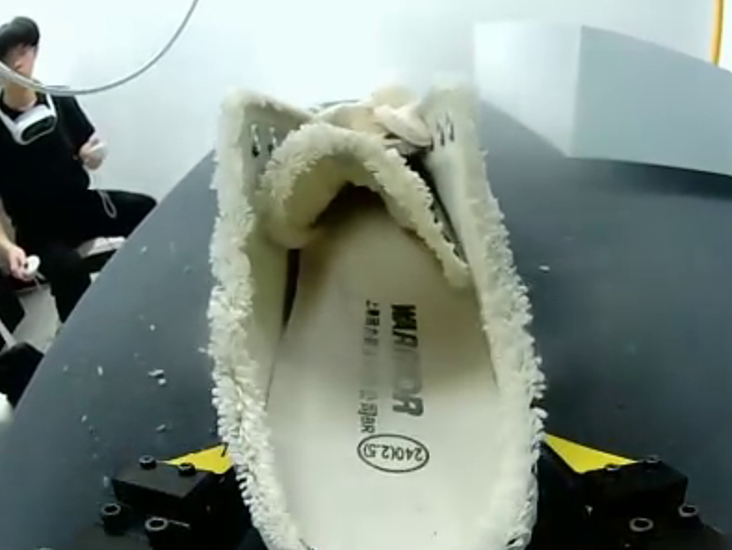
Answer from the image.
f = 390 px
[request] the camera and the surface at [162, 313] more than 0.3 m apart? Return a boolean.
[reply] false
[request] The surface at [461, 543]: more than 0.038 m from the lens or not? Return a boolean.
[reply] true
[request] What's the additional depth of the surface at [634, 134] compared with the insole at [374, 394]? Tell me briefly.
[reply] The depth of the surface at [634, 134] exceeds that of the insole at [374, 394] by 0.222 m.
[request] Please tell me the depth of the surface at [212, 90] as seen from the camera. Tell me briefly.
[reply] Measured from the camera, the surface at [212, 90] is 1.281 m away.
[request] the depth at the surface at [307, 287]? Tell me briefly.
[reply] The surface at [307, 287] sits 0.142 m from the camera.
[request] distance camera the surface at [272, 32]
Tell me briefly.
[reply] The distance from the camera to the surface at [272, 32] is 1.175 m.
